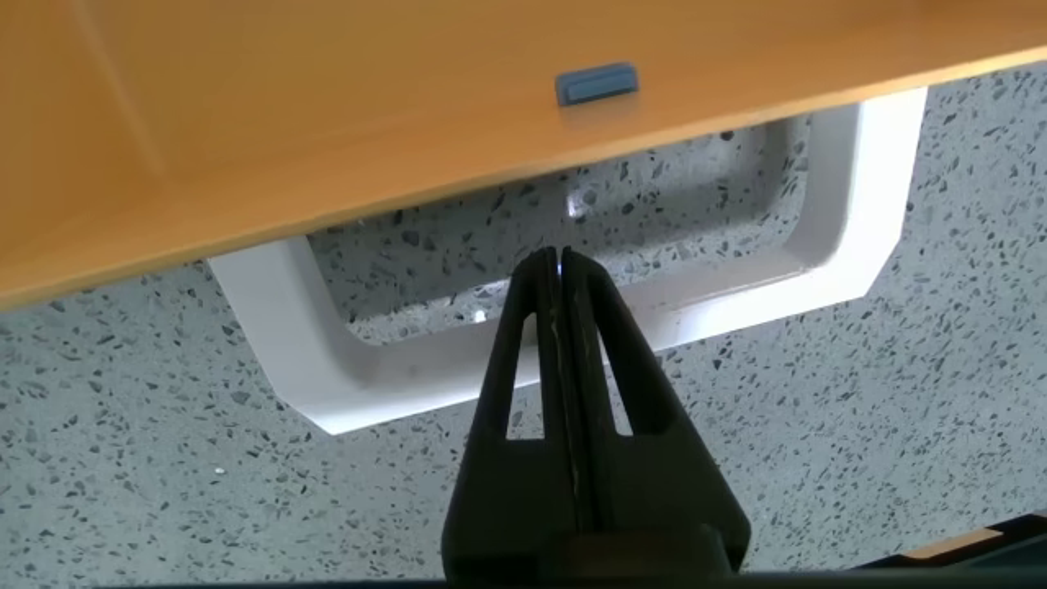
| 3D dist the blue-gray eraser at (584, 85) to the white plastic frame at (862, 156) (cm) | 6.1 |
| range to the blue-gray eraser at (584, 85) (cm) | 10.5 |
